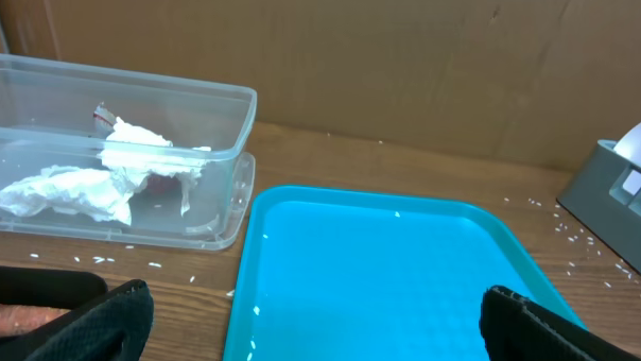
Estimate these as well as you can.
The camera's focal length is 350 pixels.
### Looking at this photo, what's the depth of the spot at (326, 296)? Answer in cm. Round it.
30 cm

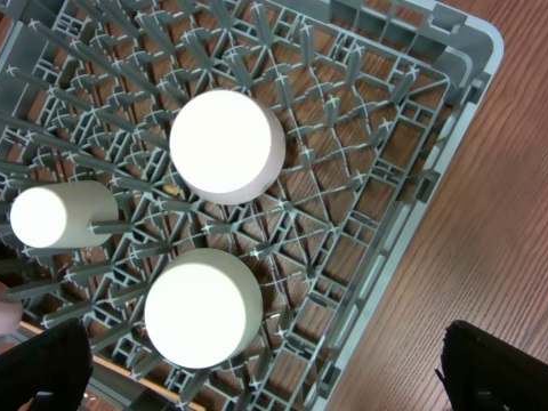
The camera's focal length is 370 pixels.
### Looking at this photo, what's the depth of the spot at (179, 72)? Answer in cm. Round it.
42 cm

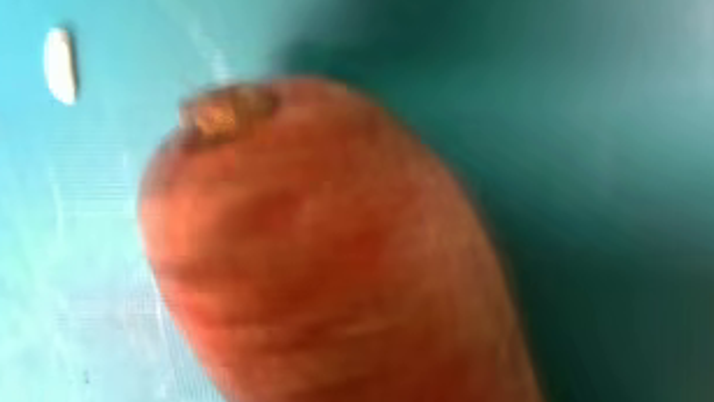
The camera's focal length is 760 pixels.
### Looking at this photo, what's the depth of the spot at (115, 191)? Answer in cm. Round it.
9 cm

